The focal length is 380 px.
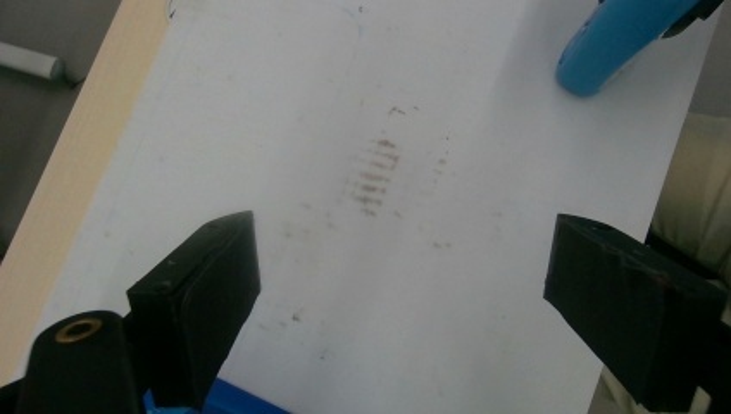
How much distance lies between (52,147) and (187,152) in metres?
1.277

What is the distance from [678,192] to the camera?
1.476 ft

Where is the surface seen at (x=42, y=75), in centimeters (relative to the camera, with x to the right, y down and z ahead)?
(-106.0, -43.6, 121.9)

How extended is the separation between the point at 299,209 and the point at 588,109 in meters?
0.281

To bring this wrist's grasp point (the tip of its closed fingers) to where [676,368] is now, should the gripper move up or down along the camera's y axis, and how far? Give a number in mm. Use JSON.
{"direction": "down", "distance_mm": 20}

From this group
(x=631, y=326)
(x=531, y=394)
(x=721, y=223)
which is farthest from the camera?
(x=721, y=223)

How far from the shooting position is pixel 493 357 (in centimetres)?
32.1

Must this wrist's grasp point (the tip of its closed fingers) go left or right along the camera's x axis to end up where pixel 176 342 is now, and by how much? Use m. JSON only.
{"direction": "left", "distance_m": 0.042}

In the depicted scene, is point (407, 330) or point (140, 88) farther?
point (140, 88)

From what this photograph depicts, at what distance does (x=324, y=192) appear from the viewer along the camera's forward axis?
35.7 centimetres

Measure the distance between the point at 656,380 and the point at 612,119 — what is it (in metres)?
0.336

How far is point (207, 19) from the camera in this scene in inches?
15.60

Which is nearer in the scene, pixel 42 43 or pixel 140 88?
pixel 140 88

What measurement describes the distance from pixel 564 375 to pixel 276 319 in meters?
0.256

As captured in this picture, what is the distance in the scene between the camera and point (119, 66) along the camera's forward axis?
0.410 metres

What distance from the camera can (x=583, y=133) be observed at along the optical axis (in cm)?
33.4

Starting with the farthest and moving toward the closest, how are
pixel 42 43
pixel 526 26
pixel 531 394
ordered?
pixel 42 43 > pixel 526 26 > pixel 531 394

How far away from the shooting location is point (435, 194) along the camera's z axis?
34.4 centimetres

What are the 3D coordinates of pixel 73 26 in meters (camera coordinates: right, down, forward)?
(-1.028, -0.638, 1.307)

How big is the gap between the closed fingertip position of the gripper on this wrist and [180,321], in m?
0.066

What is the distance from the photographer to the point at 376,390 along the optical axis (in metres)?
0.330

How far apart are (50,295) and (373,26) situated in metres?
0.429

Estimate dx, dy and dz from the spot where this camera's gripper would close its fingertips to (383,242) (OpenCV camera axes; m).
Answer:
(0.007, 0.024, 0.231)

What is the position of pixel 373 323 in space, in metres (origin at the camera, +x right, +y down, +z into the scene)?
(0.007, 0.104, 0.337)

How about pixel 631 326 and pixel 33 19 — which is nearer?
pixel 631 326

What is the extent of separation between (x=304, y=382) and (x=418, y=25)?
355 millimetres

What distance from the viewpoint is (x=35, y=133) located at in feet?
4.251
